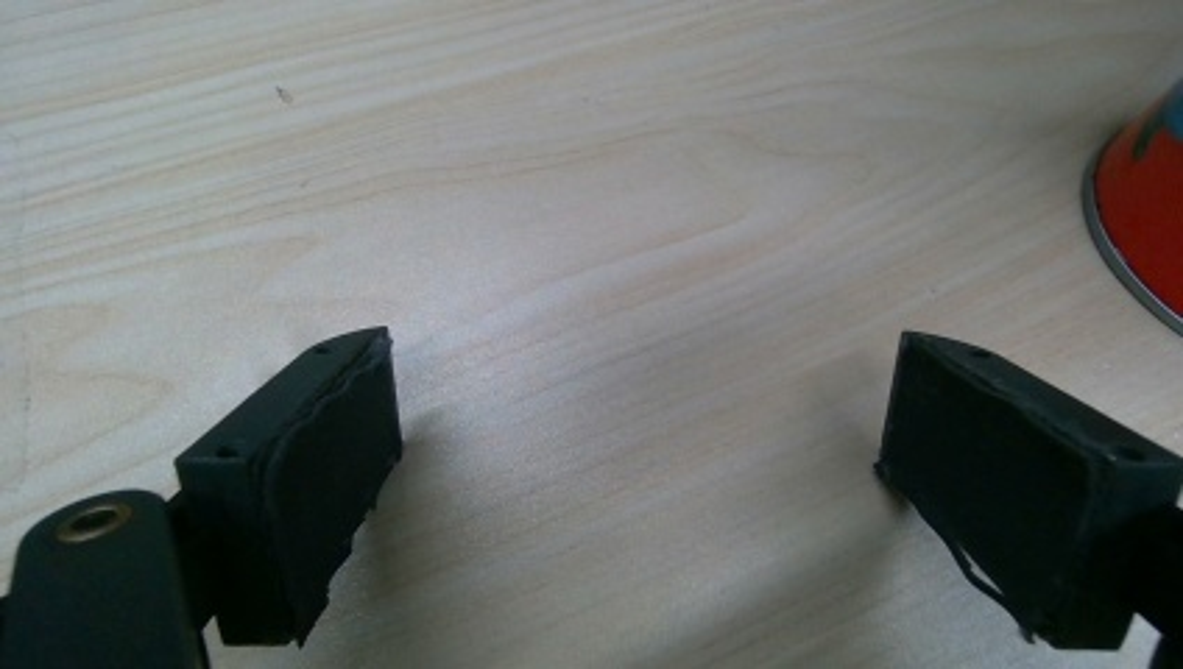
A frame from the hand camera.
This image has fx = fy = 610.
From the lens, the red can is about 11.8 centimetres away.
